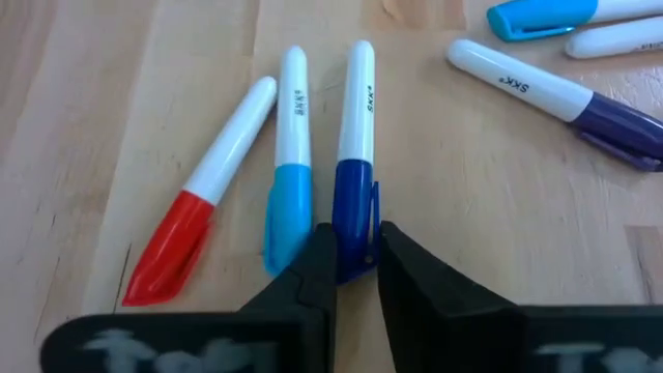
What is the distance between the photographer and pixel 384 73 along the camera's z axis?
12.7 centimetres

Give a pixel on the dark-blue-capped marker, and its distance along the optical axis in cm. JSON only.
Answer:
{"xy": [355, 155], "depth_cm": 10.6}

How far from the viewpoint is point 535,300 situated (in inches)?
3.99

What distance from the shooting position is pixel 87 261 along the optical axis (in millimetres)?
109

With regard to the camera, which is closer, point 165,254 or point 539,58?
point 165,254

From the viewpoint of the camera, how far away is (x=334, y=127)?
12.1cm

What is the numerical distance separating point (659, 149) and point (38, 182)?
0.209 meters

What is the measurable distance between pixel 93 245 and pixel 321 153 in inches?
3.21

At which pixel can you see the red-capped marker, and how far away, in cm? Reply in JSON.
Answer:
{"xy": [197, 211], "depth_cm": 10.5}

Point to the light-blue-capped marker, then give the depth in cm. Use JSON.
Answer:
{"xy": [290, 177], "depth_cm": 10.5}

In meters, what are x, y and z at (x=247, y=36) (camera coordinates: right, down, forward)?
(-0.033, -0.059, 0.135)

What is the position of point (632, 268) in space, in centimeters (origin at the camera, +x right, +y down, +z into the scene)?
(9.4, 2.6, 10.3)

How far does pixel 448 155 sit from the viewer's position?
0.117 metres

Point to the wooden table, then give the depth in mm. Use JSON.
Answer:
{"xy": [125, 93], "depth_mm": 128}

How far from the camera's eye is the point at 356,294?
0.103 m

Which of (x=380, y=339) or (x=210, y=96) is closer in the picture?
(x=380, y=339)

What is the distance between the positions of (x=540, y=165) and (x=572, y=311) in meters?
0.092

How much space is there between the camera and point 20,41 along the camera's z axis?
0.449ft

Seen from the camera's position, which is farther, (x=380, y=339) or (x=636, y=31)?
(x=636, y=31)

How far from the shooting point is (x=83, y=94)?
0.421ft

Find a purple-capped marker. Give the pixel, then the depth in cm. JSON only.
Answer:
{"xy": [560, 98], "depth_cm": 11.2}

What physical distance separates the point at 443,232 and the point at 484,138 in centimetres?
3.8
